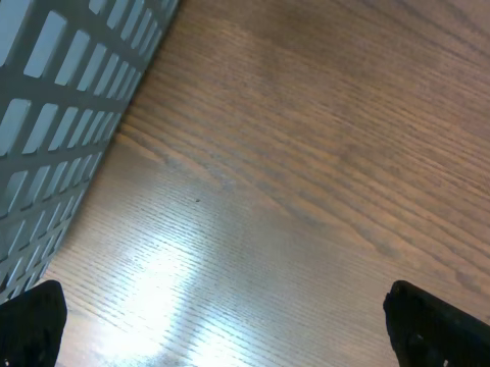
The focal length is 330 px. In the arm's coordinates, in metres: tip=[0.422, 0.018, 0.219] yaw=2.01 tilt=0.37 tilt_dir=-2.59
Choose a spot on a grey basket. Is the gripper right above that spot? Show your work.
Grey basket: pixel (18, 70)
Spot straight below the gripper: (230, 198)
Gap right in the picture ≈ -0.078 m
Gap up in the picture ≈ 0.072 m
Picture right, in the arm's axes = (cos(yaw), sin(yaw)) = (cos(2.01), sin(2.01)) = (-0.425, 0.905)
Picture up, in the arm's axes = (-sin(yaw), cos(yaw)) = (-0.905, -0.425)
Move = gap right * picture right + gap up * picture up = -0.078 * (-0.425, 0.905) + 0.072 * (-0.905, -0.425) = (-0.032, -0.101) m
Goal = tip + move = (0.422, 0.018) + (-0.032, -0.101) = (0.390, -0.083) m
Length of the move = sqrt((-0.032)^2 + (-0.101)^2) = 0.106 m
Lined up (within 0.02 m)? 0.106 >= 0.02, so no
